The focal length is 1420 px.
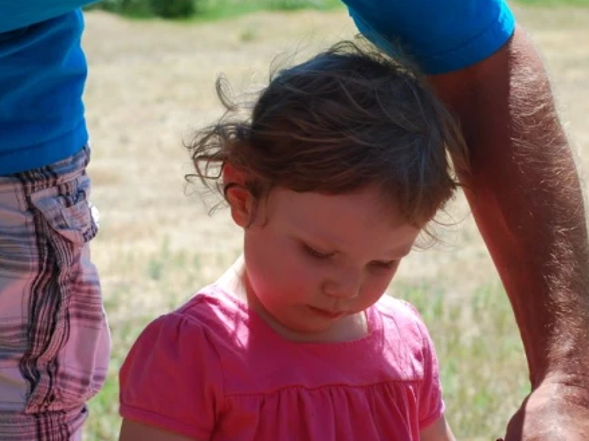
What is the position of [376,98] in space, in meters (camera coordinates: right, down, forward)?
(0.11, -0.17, 1.93)

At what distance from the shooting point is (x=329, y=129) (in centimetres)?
189

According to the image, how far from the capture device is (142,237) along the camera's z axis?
6923 millimetres

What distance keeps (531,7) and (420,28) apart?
22425 mm

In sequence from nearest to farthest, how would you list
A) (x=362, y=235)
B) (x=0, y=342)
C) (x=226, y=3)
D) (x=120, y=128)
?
(x=362, y=235)
(x=0, y=342)
(x=120, y=128)
(x=226, y=3)

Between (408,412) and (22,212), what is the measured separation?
0.73 m

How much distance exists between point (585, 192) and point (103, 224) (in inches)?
204

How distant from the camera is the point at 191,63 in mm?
15432

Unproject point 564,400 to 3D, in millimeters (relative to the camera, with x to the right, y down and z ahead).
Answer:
(367, 245, 1923)

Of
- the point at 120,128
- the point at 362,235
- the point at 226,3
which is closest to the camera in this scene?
the point at 362,235

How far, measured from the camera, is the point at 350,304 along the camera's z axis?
1933 millimetres

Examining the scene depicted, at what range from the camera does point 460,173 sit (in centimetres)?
208

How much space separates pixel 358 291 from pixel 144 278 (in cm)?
412

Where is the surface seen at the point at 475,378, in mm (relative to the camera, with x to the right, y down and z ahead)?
(557, 487, 4348)

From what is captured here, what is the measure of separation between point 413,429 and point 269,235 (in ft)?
1.25

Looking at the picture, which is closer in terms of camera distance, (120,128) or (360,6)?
(360,6)

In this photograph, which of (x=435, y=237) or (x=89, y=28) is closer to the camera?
(x=435, y=237)

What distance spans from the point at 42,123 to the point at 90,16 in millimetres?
19394

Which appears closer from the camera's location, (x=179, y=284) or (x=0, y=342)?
(x=0, y=342)

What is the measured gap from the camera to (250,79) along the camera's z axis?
2.12 meters

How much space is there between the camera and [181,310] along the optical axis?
2038 millimetres

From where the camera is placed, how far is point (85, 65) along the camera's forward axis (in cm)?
250

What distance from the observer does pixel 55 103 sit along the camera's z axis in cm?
238
